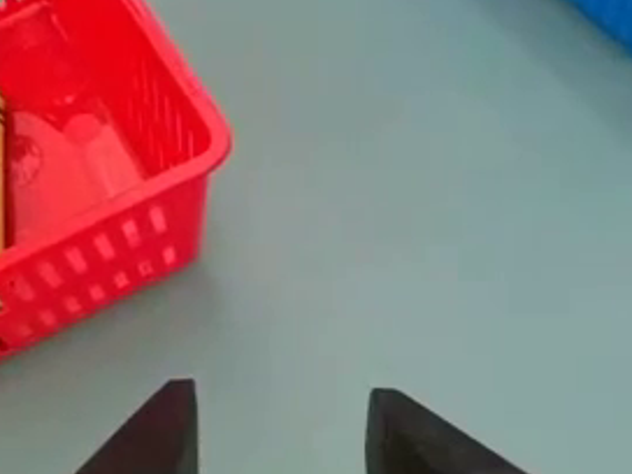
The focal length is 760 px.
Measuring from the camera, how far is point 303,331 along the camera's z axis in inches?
7.97

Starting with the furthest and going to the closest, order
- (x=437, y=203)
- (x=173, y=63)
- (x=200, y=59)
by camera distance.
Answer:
1. (x=200, y=59)
2. (x=437, y=203)
3. (x=173, y=63)

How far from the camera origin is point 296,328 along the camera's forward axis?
0.665ft

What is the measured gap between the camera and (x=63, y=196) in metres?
0.224

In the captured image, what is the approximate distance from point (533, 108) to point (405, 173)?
1.77 inches

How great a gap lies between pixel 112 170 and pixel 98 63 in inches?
1.32

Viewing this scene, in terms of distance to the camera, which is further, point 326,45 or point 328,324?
point 326,45

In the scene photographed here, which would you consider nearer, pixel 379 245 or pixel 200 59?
pixel 379 245

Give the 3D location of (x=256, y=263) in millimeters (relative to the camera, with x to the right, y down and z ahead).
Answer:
(-17, 8, 214)

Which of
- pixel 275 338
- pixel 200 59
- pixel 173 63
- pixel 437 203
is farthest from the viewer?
pixel 200 59

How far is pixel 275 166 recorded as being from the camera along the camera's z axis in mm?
231

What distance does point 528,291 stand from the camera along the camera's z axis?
0.208 m

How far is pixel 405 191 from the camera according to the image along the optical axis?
22.6 centimetres

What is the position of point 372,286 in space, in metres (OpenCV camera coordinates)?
(0.015, 0.014, 0.209)

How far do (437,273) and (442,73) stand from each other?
0.072 meters

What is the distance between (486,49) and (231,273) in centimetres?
11.1

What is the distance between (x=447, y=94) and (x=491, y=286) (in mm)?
68

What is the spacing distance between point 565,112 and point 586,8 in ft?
0.129

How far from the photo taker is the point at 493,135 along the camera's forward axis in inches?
9.27

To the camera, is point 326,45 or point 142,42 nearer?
point 142,42

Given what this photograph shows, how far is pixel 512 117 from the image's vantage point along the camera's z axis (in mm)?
239

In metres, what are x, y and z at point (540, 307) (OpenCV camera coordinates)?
(0.057, 0.019, 0.205)

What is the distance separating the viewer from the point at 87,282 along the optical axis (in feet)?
0.595
